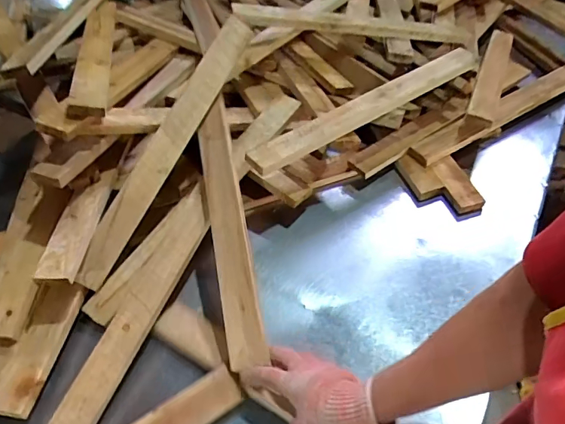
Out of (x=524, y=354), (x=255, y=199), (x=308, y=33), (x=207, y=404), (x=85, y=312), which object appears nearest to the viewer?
(x=524, y=354)

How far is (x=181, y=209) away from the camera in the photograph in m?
0.74

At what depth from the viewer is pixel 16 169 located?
901 millimetres

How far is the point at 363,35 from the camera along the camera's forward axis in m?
0.99

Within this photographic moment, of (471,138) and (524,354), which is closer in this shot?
(524,354)

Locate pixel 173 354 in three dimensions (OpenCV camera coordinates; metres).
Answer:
(-0.155, 0.203, 0.632)

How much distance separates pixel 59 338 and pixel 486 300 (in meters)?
0.57

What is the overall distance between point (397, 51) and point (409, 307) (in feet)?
1.82

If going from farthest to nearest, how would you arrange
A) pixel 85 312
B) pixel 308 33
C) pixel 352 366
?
pixel 308 33
pixel 85 312
pixel 352 366

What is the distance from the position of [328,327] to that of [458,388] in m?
0.26

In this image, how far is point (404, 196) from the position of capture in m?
0.85

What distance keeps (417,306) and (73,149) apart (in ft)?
1.92

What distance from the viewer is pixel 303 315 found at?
675 millimetres

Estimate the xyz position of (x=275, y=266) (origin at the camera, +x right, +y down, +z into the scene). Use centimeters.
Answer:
(-1.2, 9.0, 73.9)

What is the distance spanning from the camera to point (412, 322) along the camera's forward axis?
2.168 ft

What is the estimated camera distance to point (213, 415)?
55.7 centimetres

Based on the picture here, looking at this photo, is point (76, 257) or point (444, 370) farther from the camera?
point (76, 257)

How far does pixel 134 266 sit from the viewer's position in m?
0.72

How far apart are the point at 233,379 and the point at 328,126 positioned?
443 mm

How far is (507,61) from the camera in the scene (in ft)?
3.62

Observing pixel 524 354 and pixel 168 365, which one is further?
pixel 168 365

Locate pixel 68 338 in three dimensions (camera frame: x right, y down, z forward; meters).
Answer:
(-0.321, 0.190, 0.670)

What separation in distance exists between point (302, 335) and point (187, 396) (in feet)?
0.60
